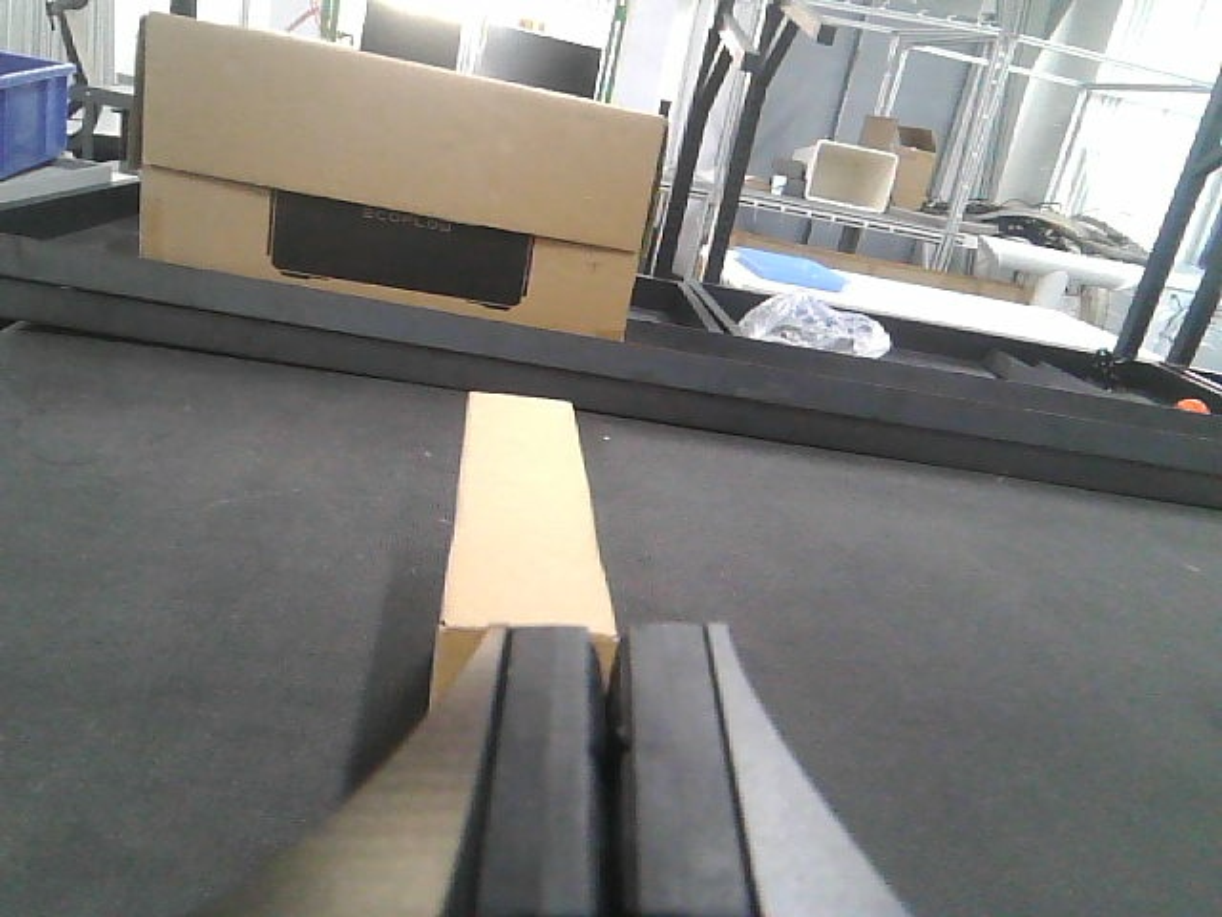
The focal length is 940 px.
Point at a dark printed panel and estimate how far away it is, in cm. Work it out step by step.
Location: (398, 251)
Edge pixels: (271, 230), (529, 273)
Size in the image = √((529 − 271)² + (273 − 230)²) = 262 px
Physical size ≈ 24.9 cm
Depth = focal length × physical size / size in the image = 940 × 24.9 / 262 = 89.3 cm
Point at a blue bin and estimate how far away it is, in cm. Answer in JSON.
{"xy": [29, 104], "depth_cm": 157.2}
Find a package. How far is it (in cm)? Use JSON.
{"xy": [520, 507], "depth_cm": 36.2}
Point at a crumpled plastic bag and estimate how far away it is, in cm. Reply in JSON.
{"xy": [816, 321], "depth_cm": 178.7}
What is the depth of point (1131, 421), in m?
1.249
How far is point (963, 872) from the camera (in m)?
0.444
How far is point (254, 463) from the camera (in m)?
0.696
